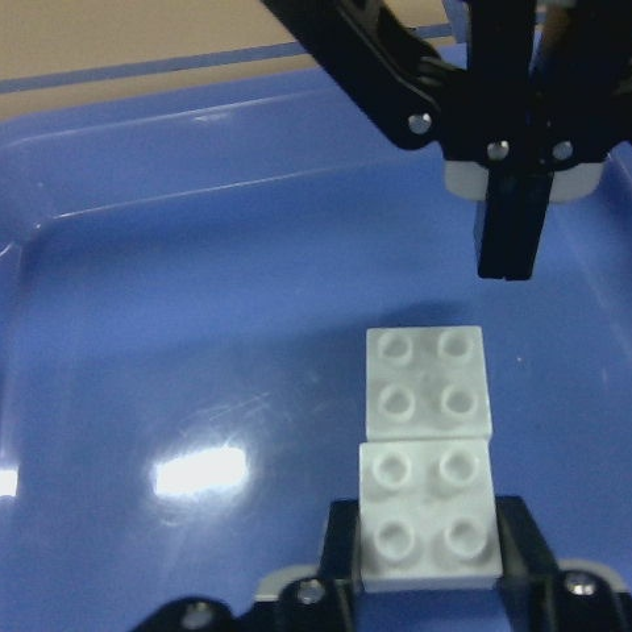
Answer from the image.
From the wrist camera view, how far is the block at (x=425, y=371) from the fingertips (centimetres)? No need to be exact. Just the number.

4

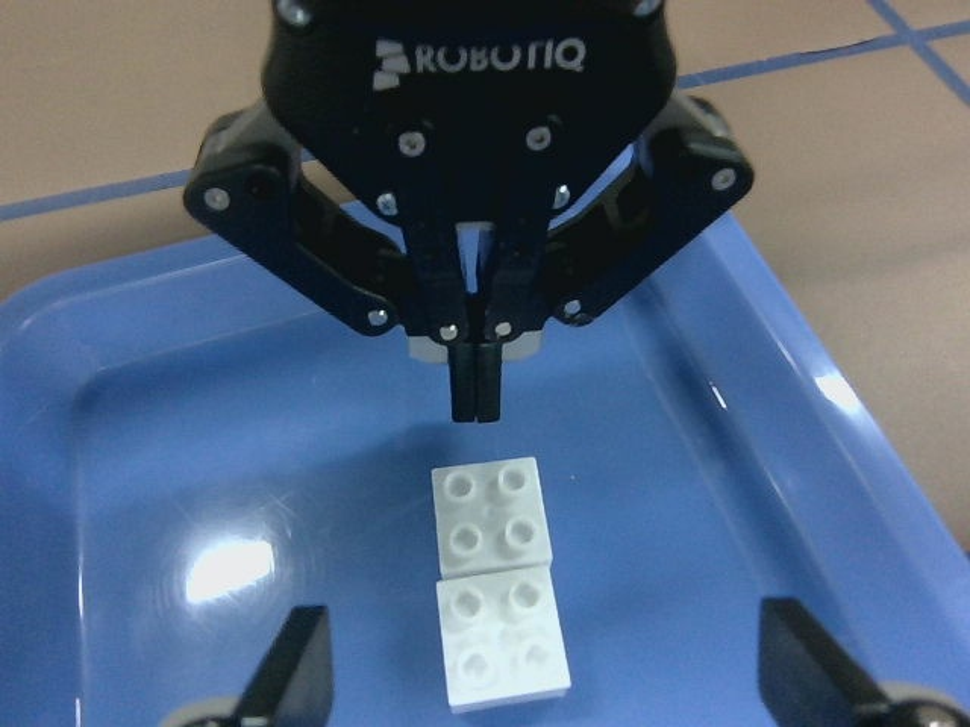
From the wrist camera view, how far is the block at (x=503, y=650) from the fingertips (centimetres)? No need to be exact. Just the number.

4

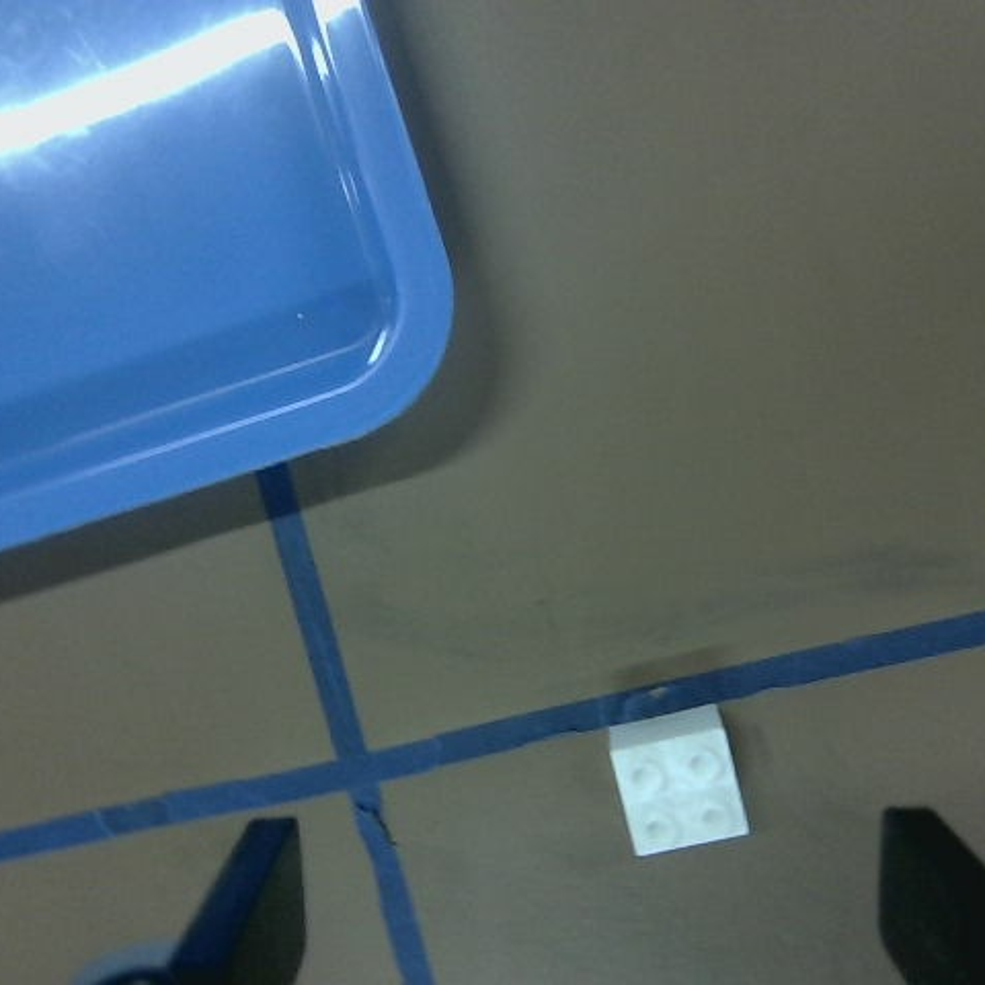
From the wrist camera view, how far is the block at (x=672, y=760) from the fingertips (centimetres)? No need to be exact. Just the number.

11

